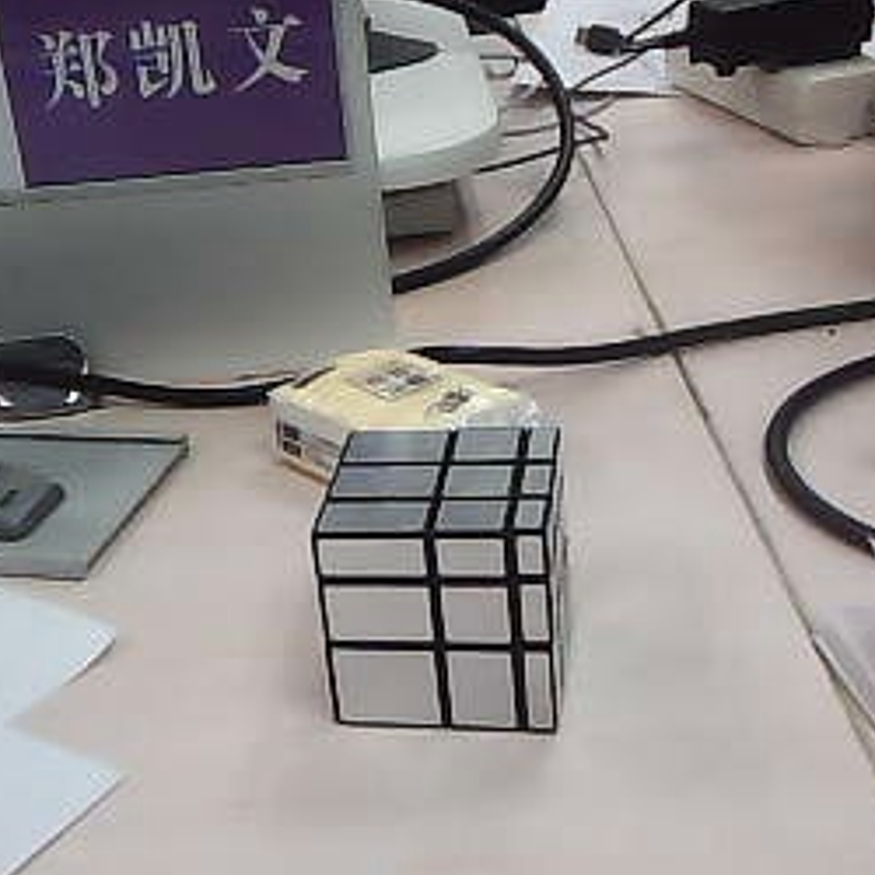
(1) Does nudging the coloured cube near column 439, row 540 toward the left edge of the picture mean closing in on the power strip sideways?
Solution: No
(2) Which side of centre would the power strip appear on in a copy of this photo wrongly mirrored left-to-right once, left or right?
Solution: Left
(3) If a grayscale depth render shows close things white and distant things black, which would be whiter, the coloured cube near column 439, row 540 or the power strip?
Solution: The coloured cube
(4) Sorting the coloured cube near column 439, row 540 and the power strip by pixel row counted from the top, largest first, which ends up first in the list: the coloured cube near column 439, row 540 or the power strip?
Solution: The coloured cube
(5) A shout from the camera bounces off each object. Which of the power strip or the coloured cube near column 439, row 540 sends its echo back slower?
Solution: The power strip
